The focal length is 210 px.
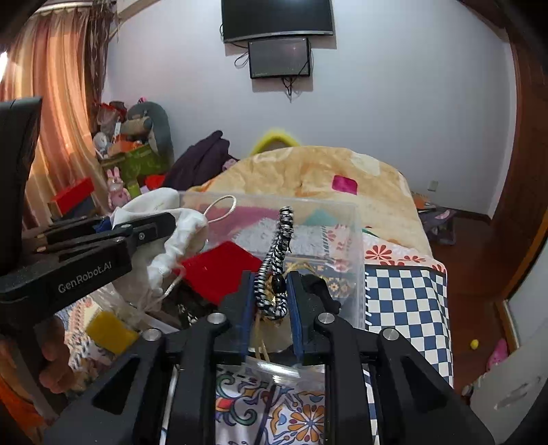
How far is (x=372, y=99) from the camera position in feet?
3.594

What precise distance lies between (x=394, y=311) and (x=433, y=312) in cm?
4.7

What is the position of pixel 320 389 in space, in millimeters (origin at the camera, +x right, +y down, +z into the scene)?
(40, 124, 123)

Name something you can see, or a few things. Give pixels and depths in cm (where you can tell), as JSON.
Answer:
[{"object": "black-and-white braided cord", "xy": [283, 236]}, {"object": "white pouch", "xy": [178, 240], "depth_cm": 15.2}, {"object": "blue-and-white checkered cloth", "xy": [404, 301], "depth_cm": 17.4}]

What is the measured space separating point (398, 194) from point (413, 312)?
0.558 metres

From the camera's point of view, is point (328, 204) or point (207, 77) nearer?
point (328, 204)

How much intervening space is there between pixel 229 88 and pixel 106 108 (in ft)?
3.842

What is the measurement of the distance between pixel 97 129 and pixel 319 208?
212.1 centimetres

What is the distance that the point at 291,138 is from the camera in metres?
1.392

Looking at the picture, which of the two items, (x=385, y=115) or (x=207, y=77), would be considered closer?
(x=385, y=115)

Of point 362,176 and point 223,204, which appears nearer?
point 223,204

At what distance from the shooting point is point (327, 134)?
132.5cm

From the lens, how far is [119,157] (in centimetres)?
121.5

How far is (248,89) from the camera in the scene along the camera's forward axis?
49.11 inches

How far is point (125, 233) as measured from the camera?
0.104 m

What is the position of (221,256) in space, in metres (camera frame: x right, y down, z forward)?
(-0.037, 0.023, 0.166)

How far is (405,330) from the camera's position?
15.0 cm

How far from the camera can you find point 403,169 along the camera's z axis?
1.310 metres
